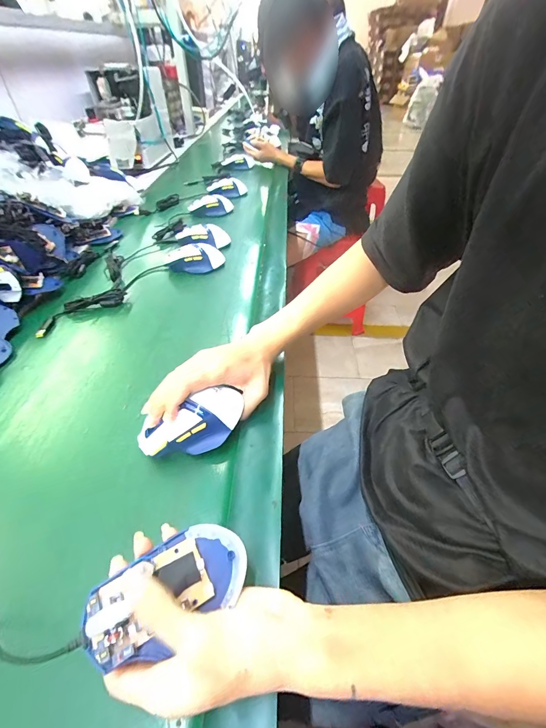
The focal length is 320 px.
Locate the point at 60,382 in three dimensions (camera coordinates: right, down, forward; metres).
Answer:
(-0.296, 0.026, 0.440)

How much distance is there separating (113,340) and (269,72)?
42.95 inches

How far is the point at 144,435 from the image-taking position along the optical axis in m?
0.35

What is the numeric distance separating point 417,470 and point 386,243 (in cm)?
25.9

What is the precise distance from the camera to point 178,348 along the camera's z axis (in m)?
0.48

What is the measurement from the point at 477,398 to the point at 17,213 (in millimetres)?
759

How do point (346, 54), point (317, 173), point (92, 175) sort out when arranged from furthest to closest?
point (317, 173) > point (346, 54) > point (92, 175)

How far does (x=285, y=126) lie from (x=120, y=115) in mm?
645

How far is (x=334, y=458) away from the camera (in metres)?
0.43

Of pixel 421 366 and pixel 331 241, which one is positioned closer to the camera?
pixel 421 366

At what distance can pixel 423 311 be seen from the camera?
0.41 metres

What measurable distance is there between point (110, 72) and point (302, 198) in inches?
29.00

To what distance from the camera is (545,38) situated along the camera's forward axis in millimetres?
167

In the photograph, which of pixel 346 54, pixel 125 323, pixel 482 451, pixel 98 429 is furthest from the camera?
pixel 346 54

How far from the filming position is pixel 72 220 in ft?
2.25

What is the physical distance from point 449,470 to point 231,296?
44.2 centimetres

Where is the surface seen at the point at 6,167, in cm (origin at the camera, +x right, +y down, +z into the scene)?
(-51.8, -38.1, 61.3)

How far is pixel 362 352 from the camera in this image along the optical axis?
4.998 feet

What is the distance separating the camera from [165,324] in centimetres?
52.1

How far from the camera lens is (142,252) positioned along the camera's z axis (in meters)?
0.69

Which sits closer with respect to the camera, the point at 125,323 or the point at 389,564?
the point at 389,564

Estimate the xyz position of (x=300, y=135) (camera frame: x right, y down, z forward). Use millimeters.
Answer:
(112, -941, 1297)

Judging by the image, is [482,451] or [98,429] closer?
[482,451]
